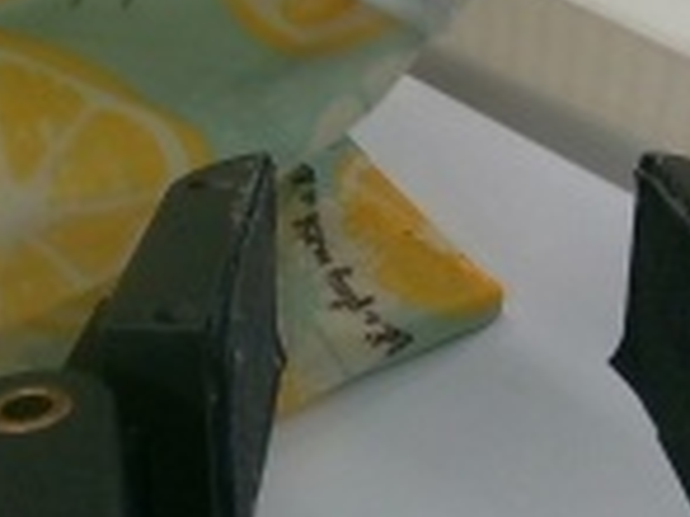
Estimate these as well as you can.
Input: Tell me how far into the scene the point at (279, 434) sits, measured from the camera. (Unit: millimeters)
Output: The camera is 209 mm from the point at (279, 434).
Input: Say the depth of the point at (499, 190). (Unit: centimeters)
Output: Depth: 23.5 cm.
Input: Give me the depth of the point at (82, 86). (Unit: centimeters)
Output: About 14.5 cm from the camera.
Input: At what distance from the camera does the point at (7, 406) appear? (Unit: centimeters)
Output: It's 7.6 cm away.
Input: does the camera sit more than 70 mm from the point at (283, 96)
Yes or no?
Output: Yes.
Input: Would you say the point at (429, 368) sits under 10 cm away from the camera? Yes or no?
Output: No.
